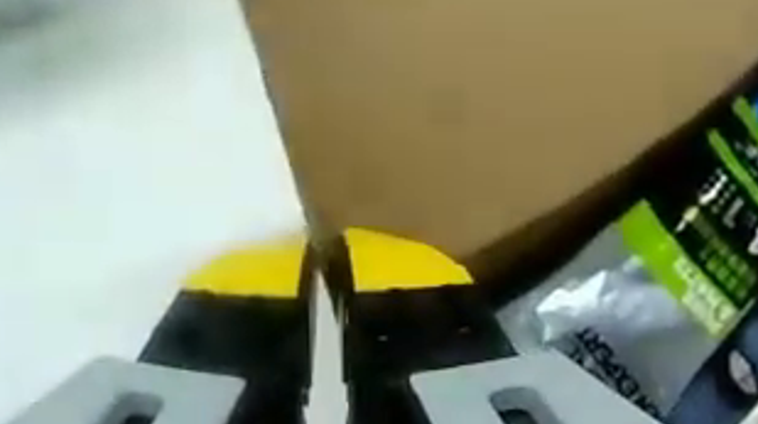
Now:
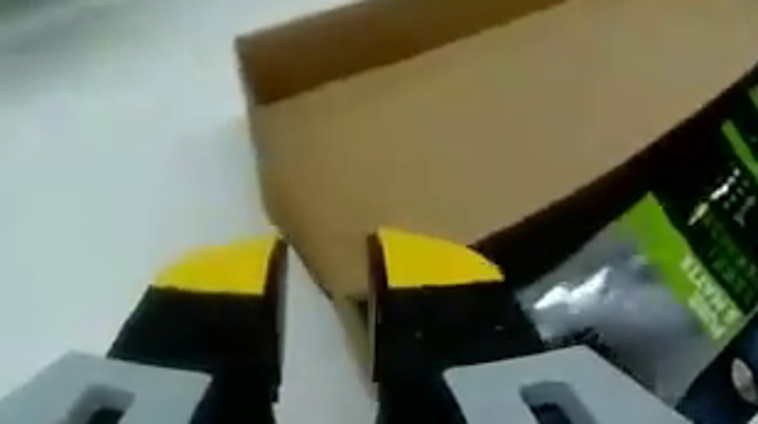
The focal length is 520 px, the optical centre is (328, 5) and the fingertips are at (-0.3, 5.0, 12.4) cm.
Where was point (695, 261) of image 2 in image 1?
[688, 261]
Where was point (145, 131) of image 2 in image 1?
[150, 153]
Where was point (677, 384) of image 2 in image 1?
[677, 377]
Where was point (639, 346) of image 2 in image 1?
[637, 344]
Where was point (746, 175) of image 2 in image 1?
[733, 180]
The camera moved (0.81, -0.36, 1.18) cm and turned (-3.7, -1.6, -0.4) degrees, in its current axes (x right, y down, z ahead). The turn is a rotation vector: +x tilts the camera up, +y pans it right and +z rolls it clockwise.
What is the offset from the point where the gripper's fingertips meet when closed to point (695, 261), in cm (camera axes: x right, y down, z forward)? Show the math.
In image 1: (688, 261)
Lens distortion: noticeable, but triangulation still works here
Corrected for the turn = (688, 261) rotated by (3.7, 1.6, 0.4) degrees = (697, 228)
Shift in y = 228 - 261 = -33 px
Pixels from centre = 228 - 5 = 223 px
Depth = (focal length * move down - pixels from centre * move ahead) / shift = (520 * (-0.36) - 223 * 1.18) / (-33) = (-187.2 - 263.14) / (-33) = -450.34 / (-33) = 13.6 cm
Right of the camera ~ 13.3 cm
Down from the camera ~ 9.3 cm
From the fingertips = (right, down, depth) - fingertips = (13.3, 9.3, 13.6) - (-0.3, 5.0, 12.4) = (13.6, 4.3, 1.2) cm
Between the fingers? no
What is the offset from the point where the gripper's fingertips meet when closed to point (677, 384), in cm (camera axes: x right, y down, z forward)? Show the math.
In image 1: (677, 377)
Lens distortion: noticeable, but triangulation still works here
Corrected for the turn = (677, 377) rotated by (3.7, 1.6, 0.4) degrees = (680, 337)
Shift in y = 337 - 384 = -47 px
Pixels from centre = 337 - 5 = 332 px
Depth = (focal length * move down - pixels from centre * move ahead) / shift = (520 * (-0.36) - 332 * 1.18) / (-47) = (-187.2 - 391.76) / (-47) = -578.96 / (-47) = 12.3 cm
Right of the camera ~ 13.3 cm
Down from the camera ~ 14.4 cm
From the fingertips = (right, down, depth) - fingertips = (13.3, 14.4, 12.3) - (-0.3, 5.0, 12.4) = (13.6, 9.4, -0.1) cm
Between the fingers? no
